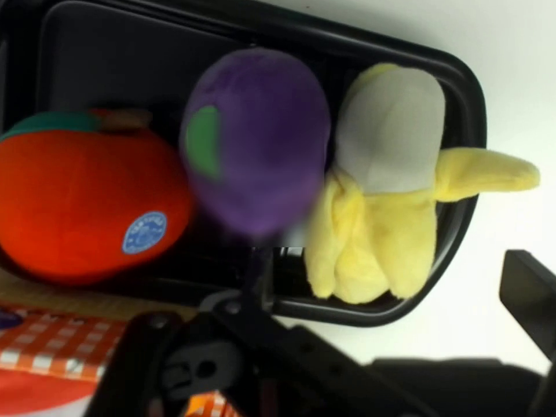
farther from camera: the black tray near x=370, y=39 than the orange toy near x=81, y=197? yes
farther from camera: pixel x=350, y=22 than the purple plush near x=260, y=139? yes
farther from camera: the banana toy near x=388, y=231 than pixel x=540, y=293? yes
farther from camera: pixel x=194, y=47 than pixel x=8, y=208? yes
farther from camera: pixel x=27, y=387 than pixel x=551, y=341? yes
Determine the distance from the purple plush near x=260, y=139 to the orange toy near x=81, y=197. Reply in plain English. About 71 mm.
